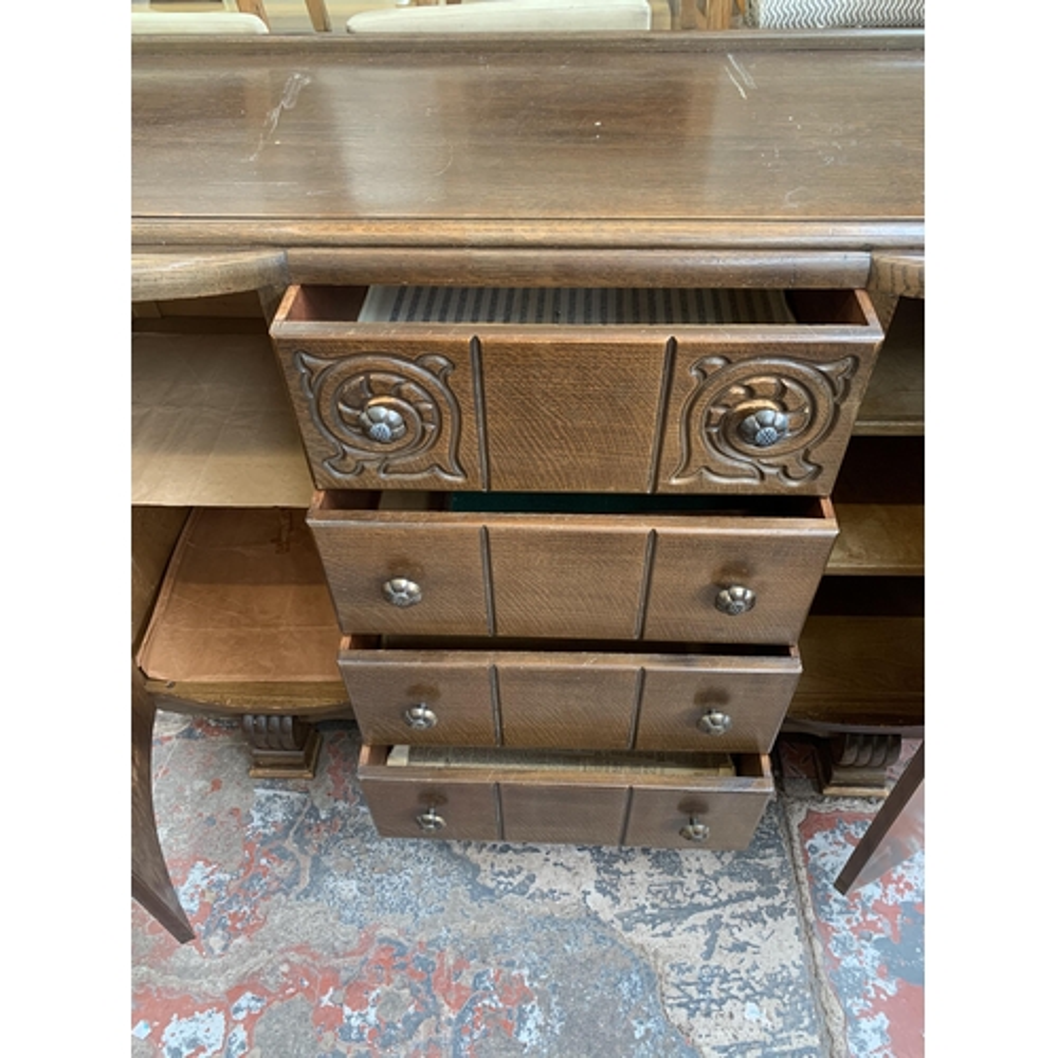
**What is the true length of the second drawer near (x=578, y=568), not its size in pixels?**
0.454 metres

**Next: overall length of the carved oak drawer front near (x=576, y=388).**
0.466 metres

